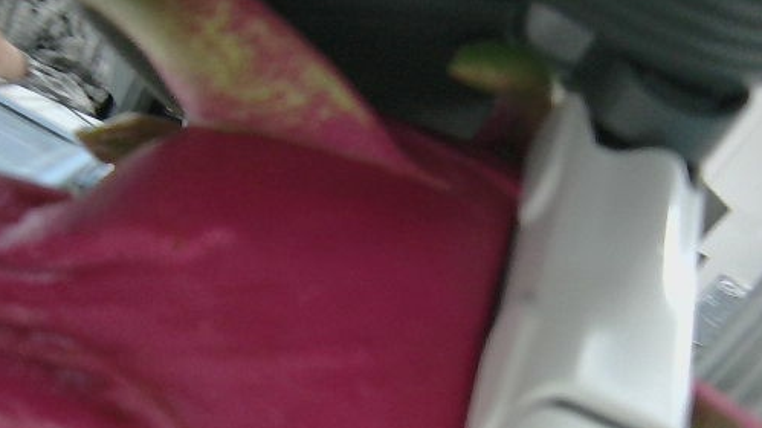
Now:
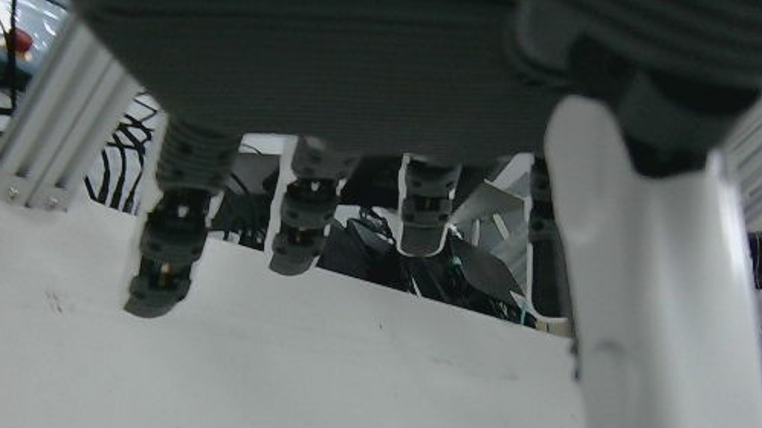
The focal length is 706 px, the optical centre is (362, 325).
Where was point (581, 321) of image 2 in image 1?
moved
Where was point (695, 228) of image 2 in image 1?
moved
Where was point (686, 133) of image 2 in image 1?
on the gripper
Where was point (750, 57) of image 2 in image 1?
on the gripper
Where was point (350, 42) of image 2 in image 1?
moved
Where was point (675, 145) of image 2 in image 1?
on the gripper
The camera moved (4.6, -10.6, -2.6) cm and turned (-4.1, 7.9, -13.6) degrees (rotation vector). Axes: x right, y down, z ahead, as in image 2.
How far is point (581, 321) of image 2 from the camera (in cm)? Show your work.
Match in image 1: it moved, so can't triangulate
Depth by eye ≈ 9.6 cm
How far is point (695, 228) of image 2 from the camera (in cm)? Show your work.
Match in image 1: it moved, so can't triangulate
Depth by eye ≈ 8.7 cm
